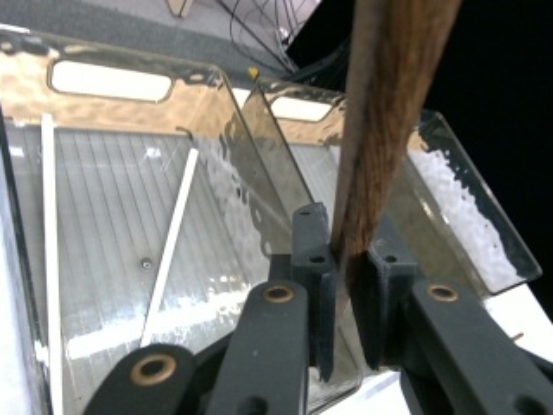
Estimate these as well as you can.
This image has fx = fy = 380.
What's the depth to the surface at [187, 322]? In cm, please. Approx. 26.4 cm.
Compute the norm of the vector from the surface at [187, 322] to the surface at [522, 206]. In cm, please. Approx. 114.3 cm.
The surface at [330, 116] vs the surface at [194, 57], which is nearer the lens? The surface at [330, 116].
How far into the scene is the surface at [522, 206], counting from the camera? In cm, please. Approx. 107.2 cm.
Compare the surface at [120, 277] with the surface at [0, 123]: which one is closer to the camera? The surface at [0, 123].
Let me know the depth of the surface at [280, 158]. In cm, please. Approx. 30.6 cm.
dist the surface at [194, 57] to the surface at [330, 116]? In cm, please. Approx. 125.3 cm.
